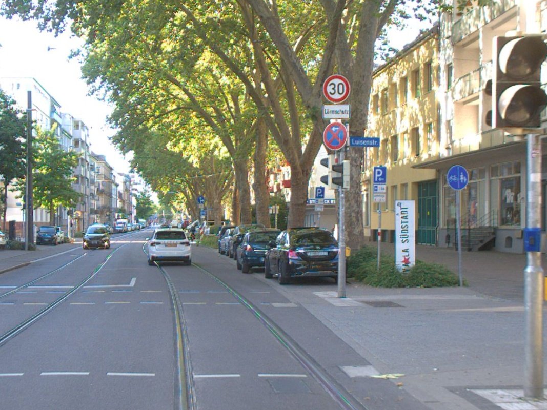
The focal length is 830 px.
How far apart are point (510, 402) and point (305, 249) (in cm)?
1457

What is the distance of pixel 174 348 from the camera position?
1041cm

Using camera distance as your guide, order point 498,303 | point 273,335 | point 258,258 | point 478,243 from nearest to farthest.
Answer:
point 273,335, point 498,303, point 258,258, point 478,243

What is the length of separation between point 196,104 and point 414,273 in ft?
136

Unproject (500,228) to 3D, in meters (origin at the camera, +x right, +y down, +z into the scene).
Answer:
(10.84, 1.11, 40.95)

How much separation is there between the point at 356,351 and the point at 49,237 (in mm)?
57615

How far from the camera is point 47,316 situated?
45.6 ft

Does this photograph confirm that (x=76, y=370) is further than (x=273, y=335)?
No

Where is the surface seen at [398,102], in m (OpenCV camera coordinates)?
(8.72, -6.91, 59.56)

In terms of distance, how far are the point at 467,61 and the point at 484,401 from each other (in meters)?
41.9

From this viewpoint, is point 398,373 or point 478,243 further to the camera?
point 478,243

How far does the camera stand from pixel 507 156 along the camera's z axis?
40459 mm

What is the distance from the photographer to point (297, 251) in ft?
71.0

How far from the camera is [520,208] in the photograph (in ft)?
127

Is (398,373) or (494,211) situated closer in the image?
(398,373)

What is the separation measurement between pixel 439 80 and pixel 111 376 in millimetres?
44970

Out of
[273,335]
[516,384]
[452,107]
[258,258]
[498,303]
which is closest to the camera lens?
[516,384]

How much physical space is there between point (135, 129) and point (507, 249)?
28892mm

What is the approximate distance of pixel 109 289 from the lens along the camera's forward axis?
2003 centimetres

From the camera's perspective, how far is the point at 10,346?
10.6 meters

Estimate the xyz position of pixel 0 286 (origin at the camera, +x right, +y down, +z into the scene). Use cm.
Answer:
(-710, 203, 2097)

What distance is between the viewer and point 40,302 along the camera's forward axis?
16.5 metres

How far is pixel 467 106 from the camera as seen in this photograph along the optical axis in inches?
1858
